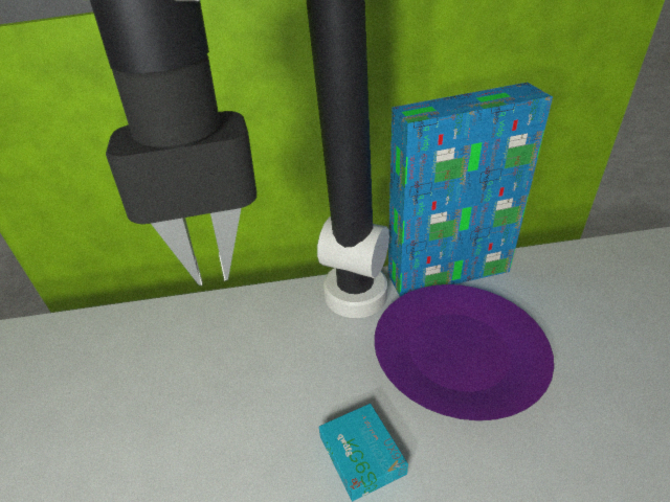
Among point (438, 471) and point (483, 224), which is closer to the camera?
point (438, 471)

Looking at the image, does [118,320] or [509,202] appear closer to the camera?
[509,202]

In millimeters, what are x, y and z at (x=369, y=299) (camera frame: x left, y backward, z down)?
(-51, -722, 74)

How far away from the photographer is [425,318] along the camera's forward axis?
2.389 ft

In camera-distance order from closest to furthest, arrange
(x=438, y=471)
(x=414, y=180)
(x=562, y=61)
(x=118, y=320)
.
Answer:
(x=438, y=471) → (x=414, y=180) → (x=118, y=320) → (x=562, y=61)

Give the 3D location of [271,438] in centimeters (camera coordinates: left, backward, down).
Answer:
(8.1, -59.1, 23.8)

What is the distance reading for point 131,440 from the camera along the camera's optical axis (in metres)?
0.594

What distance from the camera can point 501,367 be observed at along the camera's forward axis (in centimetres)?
65.6

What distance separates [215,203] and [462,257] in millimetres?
522

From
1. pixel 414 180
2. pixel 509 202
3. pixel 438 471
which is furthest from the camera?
pixel 509 202

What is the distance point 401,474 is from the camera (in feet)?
1.785

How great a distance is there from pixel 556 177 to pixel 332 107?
2.702 ft

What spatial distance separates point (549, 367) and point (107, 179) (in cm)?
89.0

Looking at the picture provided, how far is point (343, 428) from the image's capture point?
57.0cm

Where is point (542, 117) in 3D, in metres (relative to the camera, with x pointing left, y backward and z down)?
(-0.266, -0.630, -0.172)

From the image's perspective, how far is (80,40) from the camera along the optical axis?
0.801 m

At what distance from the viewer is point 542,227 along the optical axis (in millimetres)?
1256

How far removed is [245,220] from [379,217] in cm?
32.3

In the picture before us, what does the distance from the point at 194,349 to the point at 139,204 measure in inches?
17.88

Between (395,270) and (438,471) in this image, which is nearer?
(438,471)

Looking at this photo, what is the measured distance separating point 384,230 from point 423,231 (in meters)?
0.057

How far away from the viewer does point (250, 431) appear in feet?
1.967

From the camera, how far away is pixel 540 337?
0.676 meters
